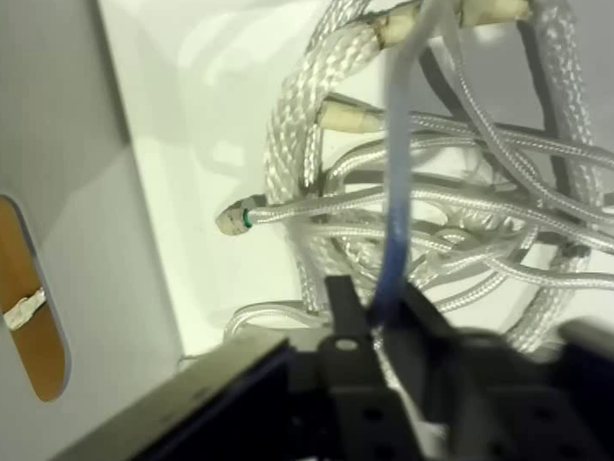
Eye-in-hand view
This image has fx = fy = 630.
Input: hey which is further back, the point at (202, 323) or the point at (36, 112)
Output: point at (202, 323)
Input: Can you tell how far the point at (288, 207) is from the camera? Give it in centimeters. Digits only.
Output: 31.2
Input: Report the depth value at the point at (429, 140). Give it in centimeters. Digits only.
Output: 29.7
